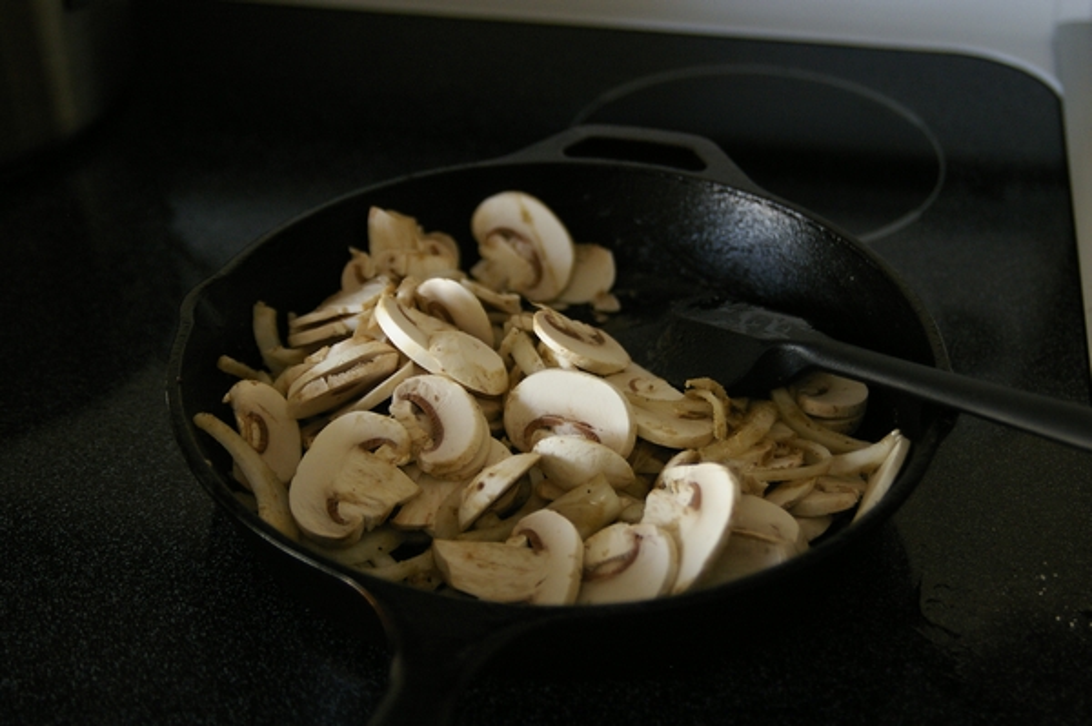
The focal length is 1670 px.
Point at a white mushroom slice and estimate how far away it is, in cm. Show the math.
Location: (517, 563)
Edge pixels: (439, 568), (583, 557)
Size in pixels = √((583 − 439)² + (568 − 557)²) = 144 px
True size ≈ 5.1 cm
Distance = focal length × true size / size in pixels = 1670 × 5.1 / 144 = 59.1 cm
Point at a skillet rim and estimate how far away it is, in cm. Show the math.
Location: (539, 614)
Edge pixels: (168, 401), (954, 412)
Size in pixels = √((954 − 168)² + (412 − 401)²) = 786 px
True size ≈ 27.0 cm
Distance = focal length × true size / size in pixels = 1670 × 27.0 / 786 = 57.4 cm
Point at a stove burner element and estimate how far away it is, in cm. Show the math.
Location: (798, 139)
Edge pixels: (608, 91), (940, 182)
Size in pixels = √((940 − 608)² + (182 − 91)²) = 344 px
True size ≈ 18.6 cm
Distance = focal length × true size / size in pixels = 1670 × 18.6 / 344 = 90.3 cm
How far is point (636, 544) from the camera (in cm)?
59.2
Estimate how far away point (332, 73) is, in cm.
96.1
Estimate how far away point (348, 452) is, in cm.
64.2
